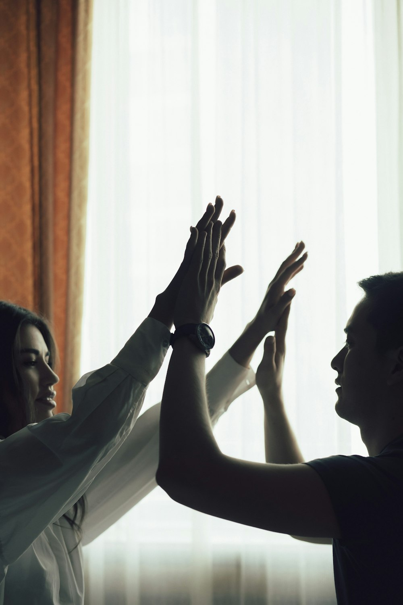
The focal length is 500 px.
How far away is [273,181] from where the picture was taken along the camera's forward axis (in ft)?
7.43

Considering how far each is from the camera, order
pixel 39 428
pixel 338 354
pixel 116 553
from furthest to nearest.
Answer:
pixel 116 553 > pixel 338 354 > pixel 39 428

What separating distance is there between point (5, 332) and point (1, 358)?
64 mm

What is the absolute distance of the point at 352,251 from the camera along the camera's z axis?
2.25m

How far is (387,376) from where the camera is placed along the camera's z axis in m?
0.89

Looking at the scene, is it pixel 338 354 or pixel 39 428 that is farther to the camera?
pixel 338 354

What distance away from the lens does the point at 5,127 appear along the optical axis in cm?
238

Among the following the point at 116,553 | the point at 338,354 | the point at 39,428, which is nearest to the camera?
the point at 39,428

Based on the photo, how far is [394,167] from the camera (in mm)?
2264

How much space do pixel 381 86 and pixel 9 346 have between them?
1.99 metres

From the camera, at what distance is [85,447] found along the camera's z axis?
815 mm

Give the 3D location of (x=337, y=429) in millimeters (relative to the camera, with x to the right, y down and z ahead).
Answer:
(585, 544, 2127)

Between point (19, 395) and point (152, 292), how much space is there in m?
1.14

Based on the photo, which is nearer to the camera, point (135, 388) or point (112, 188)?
point (135, 388)

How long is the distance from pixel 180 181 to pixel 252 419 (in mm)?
1138

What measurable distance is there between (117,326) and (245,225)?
0.74 metres

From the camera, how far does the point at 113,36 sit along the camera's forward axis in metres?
2.36

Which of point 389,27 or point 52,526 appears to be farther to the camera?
point 389,27

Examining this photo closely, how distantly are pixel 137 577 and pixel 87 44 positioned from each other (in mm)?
2401

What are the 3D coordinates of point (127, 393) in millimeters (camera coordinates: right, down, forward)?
(-125, 154, 843)

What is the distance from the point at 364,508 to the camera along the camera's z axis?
0.70m

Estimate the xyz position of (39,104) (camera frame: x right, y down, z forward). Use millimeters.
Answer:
(-788, -962, 2408)

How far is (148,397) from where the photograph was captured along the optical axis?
220 cm
